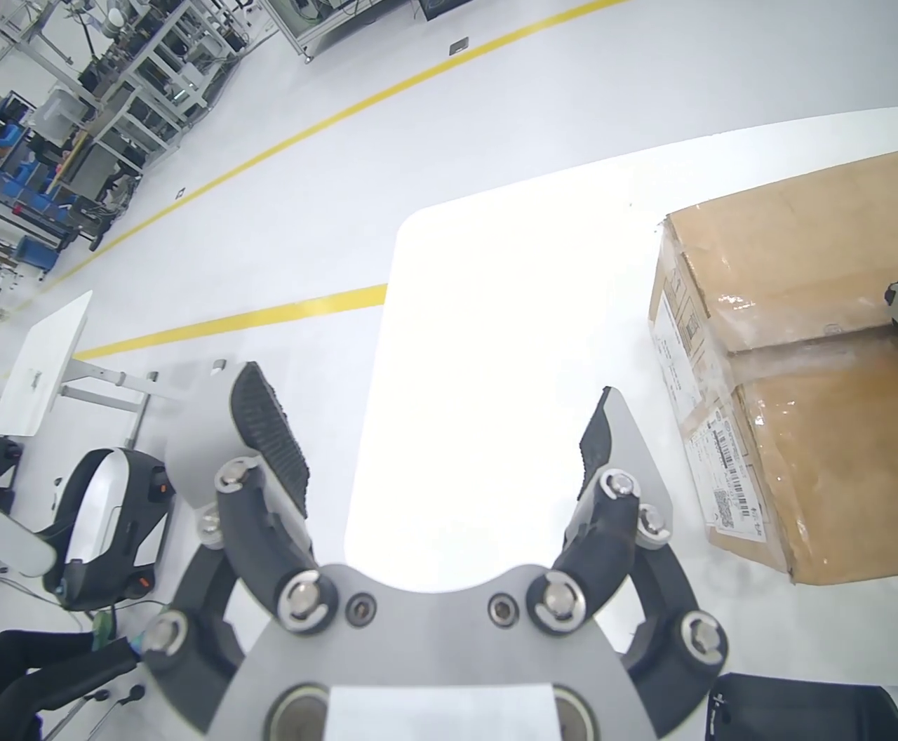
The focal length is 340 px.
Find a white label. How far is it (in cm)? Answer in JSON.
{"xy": [727, 497], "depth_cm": 22.5}
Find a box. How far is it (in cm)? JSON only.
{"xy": [774, 335], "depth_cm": 18.8}
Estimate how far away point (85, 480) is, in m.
1.410
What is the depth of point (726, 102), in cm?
105.1
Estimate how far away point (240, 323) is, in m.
1.807
